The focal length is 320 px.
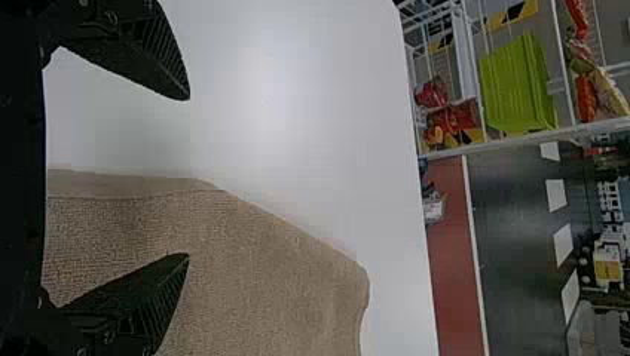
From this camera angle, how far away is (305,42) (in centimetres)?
34.2

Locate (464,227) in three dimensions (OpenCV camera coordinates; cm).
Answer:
(123.3, 42.4, 264.9)

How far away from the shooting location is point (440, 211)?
203.4cm

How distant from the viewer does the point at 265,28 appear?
30.4cm

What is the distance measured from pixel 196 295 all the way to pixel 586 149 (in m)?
11.345

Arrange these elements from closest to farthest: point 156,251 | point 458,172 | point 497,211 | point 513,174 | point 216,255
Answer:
point 156,251, point 216,255, point 458,172, point 497,211, point 513,174

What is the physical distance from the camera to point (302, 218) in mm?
309

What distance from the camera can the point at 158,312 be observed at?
144mm

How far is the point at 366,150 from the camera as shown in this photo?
39.8cm

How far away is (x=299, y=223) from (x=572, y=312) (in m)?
7.179

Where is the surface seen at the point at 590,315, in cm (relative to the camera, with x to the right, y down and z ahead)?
(533.5, 269.3, 617.4)

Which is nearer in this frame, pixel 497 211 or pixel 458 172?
pixel 458 172

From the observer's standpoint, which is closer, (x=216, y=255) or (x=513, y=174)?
(x=216, y=255)

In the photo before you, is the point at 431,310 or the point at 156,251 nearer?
the point at 156,251

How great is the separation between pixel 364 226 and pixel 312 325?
0.129m

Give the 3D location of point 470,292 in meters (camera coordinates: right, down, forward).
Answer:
(1.244, 0.936, 2.562)

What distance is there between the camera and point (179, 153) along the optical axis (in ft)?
0.762

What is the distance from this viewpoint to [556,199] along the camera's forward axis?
5.823m

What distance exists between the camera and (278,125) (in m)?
0.302

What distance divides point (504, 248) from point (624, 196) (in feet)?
27.089

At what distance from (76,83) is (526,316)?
4.556m

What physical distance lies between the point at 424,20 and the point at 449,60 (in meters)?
0.388

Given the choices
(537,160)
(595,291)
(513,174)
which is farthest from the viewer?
(595,291)
